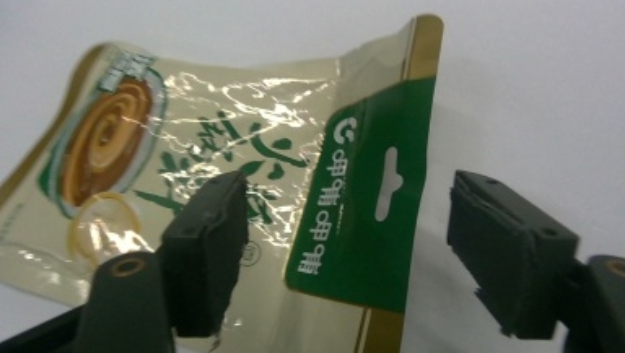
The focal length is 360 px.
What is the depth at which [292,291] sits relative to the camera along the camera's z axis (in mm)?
120

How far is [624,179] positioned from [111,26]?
10.47 inches

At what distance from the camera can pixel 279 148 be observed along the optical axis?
0.145 m

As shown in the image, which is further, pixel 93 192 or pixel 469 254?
pixel 93 192

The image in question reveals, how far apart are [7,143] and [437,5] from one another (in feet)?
0.759

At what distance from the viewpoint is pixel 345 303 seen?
0.334 ft

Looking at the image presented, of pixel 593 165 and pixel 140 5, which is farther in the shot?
pixel 140 5

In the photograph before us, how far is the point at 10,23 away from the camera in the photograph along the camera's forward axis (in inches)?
9.05

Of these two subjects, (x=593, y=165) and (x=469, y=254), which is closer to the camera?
(x=469, y=254)

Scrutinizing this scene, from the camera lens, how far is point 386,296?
93 mm

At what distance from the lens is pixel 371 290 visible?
9.7cm

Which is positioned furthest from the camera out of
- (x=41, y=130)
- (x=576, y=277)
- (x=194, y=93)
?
(x=41, y=130)

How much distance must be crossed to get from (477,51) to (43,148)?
7.99 inches

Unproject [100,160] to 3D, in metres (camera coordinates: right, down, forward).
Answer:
(-0.085, -0.007, 0.143)

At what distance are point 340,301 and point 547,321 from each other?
0.052 metres

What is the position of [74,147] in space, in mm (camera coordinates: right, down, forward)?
(-100, -12, 149)

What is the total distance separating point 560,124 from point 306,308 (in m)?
0.120

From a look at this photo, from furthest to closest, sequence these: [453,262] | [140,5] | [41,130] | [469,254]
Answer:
[140,5]
[41,130]
[453,262]
[469,254]

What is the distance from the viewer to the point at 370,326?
0.306 feet

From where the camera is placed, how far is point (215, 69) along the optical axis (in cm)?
16.0

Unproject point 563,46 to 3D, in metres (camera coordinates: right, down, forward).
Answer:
(0.111, -0.058, 0.153)

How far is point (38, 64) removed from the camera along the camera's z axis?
0.208 m

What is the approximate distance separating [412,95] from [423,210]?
0.144 ft
